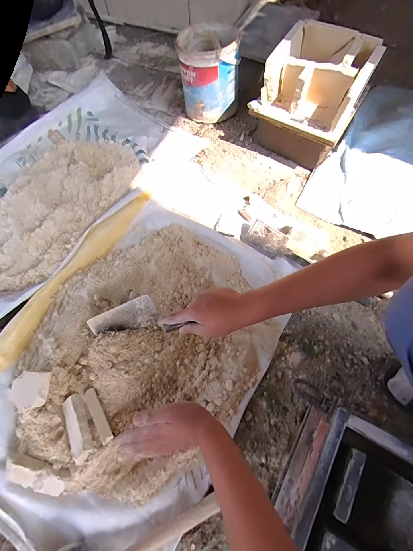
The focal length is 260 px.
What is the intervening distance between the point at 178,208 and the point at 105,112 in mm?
485

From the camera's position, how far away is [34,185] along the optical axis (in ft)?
2.324

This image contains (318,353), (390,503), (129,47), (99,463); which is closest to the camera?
(390,503)

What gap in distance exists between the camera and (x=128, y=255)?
626mm

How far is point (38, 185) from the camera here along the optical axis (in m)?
0.709

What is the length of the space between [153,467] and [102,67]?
1314mm

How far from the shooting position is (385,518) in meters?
0.382

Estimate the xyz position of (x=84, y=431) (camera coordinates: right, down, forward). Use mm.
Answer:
(-215, 274, 452)

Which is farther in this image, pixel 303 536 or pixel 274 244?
pixel 274 244

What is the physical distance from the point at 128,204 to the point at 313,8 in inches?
39.97

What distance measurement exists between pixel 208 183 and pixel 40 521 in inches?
31.72

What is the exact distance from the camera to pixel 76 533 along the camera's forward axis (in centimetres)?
44.3

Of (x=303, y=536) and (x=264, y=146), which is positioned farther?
(x=264, y=146)

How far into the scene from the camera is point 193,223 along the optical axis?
67.3cm

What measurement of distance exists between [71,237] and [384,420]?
2.629 feet

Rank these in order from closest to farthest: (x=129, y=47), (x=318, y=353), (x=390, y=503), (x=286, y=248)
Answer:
(x=390, y=503), (x=318, y=353), (x=286, y=248), (x=129, y=47)

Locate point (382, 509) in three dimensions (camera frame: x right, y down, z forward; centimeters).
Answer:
(26.7, 35.4, 38.9)

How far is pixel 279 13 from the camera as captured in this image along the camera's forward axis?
35.41 inches

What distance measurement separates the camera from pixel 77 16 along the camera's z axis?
0.865 metres

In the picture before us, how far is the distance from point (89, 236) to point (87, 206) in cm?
9.8

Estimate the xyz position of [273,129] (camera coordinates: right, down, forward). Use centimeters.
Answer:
(17.8, -38.7, 68.0)

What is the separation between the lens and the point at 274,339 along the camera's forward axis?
55.9 centimetres

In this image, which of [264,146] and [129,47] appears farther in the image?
[129,47]
